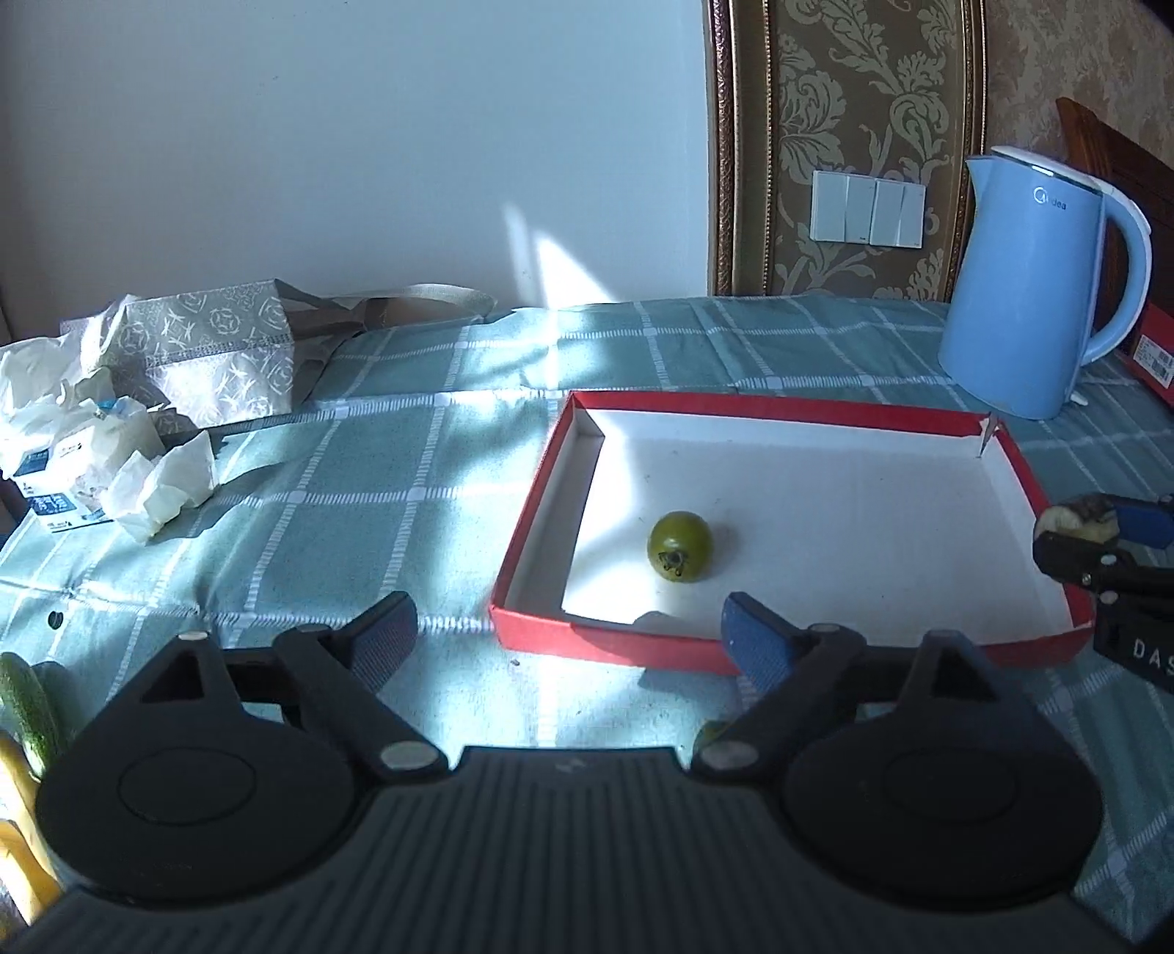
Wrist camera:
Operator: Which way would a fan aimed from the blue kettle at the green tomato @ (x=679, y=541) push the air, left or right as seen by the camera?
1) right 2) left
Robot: 2
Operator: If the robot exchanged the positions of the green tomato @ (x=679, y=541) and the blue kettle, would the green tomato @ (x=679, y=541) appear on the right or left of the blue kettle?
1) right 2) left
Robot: 1
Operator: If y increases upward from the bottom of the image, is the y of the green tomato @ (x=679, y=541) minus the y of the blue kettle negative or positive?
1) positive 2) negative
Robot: 2
